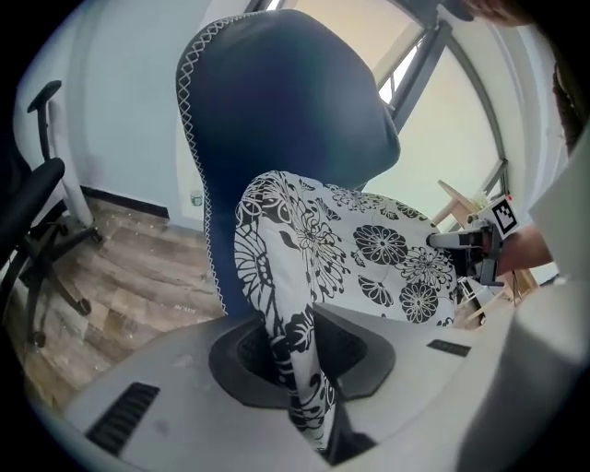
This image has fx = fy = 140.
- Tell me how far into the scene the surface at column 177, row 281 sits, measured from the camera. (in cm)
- The camera is 44.8cm from the surface at column 177, row 281.
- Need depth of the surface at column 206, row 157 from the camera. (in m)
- I'd say 0.137m.
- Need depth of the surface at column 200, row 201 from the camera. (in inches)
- Depth: 22.0in.
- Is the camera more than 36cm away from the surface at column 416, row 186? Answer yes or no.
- Yes.
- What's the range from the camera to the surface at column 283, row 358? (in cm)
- 7.5cm, roughly.
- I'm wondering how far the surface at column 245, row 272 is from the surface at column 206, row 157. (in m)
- roughly 0.149m
